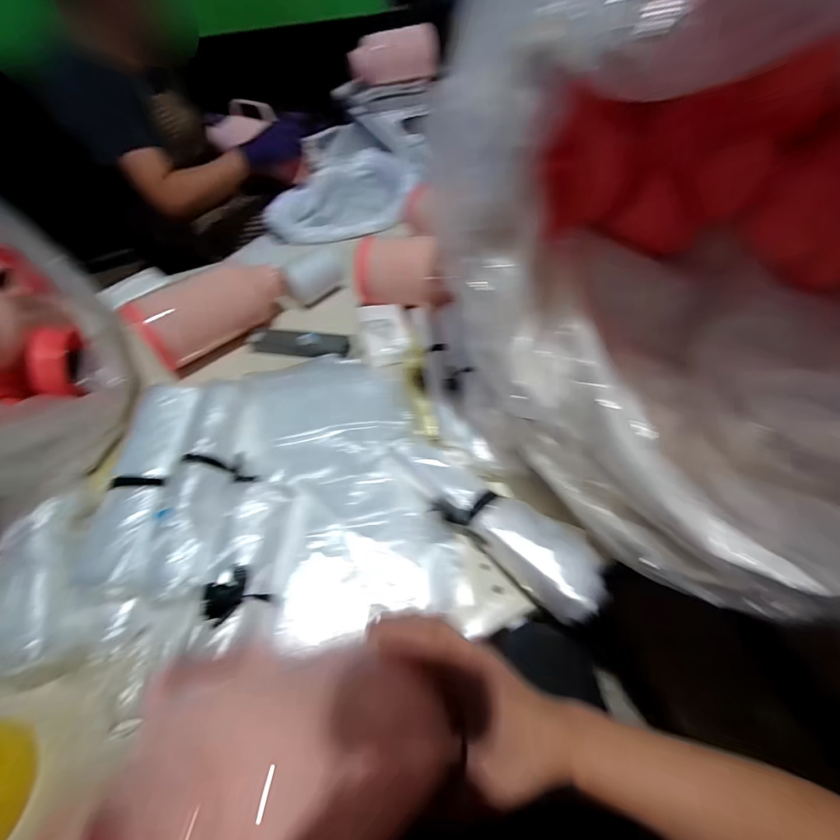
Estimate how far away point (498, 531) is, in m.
0.49
